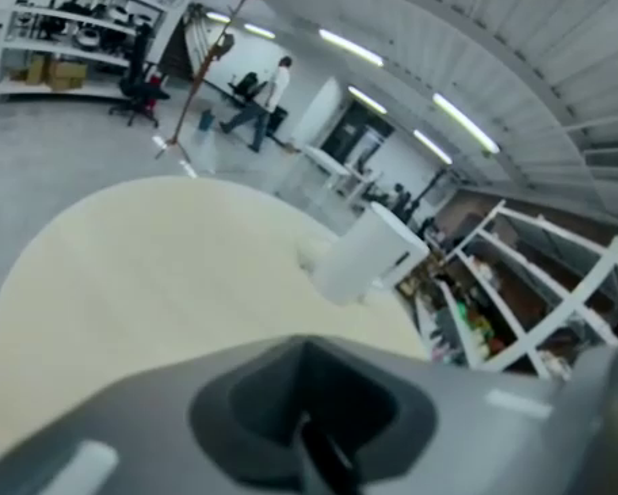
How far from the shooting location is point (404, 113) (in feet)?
12.627

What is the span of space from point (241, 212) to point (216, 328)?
0.353 metres

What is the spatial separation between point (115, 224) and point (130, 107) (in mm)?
2899

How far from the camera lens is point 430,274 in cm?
272.0

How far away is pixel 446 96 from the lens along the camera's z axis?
2.444m

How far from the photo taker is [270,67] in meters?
3.599

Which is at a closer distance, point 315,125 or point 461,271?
point 461,271

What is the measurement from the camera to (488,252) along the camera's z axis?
235.7 centimetres

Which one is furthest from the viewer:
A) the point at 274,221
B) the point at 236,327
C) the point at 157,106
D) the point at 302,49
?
the point at 302,49

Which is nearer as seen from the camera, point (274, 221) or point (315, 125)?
point (274, 221)

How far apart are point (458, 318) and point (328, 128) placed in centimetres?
521.2

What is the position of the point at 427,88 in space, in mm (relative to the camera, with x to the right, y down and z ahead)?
(2012, -2626, 2562)

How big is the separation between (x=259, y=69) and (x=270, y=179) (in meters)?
3.242

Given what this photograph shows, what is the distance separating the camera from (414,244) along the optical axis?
45.9 centimetres

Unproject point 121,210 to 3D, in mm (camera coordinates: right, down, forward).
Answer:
(-360, -65, 302)

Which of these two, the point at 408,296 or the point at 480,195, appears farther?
the point at 480,195

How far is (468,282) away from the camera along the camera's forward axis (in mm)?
2286

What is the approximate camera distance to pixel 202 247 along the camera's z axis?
386 mm

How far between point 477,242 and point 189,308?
11.122ft

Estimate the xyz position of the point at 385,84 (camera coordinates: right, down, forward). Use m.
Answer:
(1.598, -3.319, 3.314)

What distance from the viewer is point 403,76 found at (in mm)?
2608

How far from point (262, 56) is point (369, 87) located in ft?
8.468

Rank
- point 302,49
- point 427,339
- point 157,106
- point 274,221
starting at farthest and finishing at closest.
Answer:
point 302,49 > point 157,106 > point 427,339 > point 274,221
